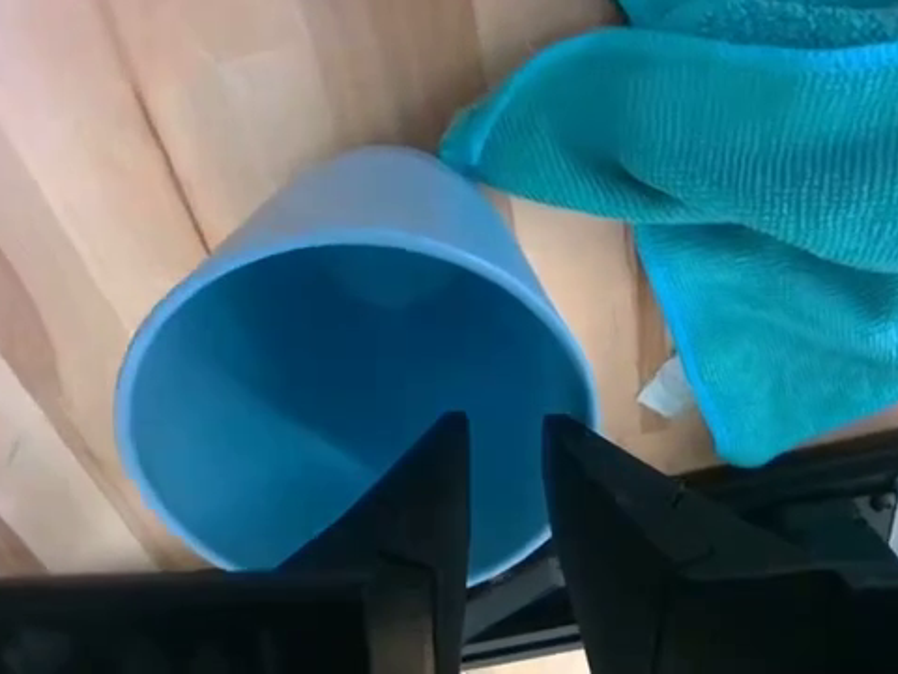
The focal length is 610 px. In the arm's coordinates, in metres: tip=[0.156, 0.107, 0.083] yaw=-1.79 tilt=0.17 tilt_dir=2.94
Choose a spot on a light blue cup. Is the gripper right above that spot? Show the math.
Light blue cup: at (363, 319)
Where the gripper would land: (496, 235)
Gap right in the image ≈ -0.042 m
Gap up in the image ≈ -0.022 m
Image right, in the arm's axes = (cos(yaw), sin(yaw)) = (cos(-1.79), sin(-1.79)) = (-0.217, -0.976)
Image up, in the arm's axes = (-sin(yaw), cos(yaw)) = (0.976, -0.217)
Move = gap right × image right + gap up × image up = -0.042 × (-0.217, -0.976) + (-0.022) × (0.976, -0.217) = (-0.012, 0.046) m
New position = tip + move = (0.156, 0.107) + (-0.012, 0.046) = (0.144, 0.153) m
Distance to move = √((-0.012)² + 0.046²) = 0.048 m
Lined up (within 0.02 m)? 0.048 ≥ 0.02, so no
